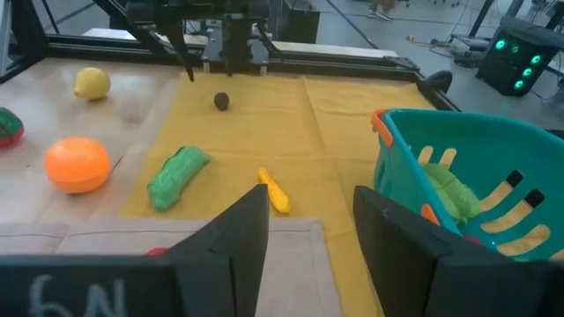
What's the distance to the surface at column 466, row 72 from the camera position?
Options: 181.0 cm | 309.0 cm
309.0 cm
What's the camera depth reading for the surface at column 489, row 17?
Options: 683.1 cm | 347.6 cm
347.6 cm
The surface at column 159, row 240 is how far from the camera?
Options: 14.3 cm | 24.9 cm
24.9 cm
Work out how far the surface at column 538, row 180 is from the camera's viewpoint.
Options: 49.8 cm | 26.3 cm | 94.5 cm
26.3 cm
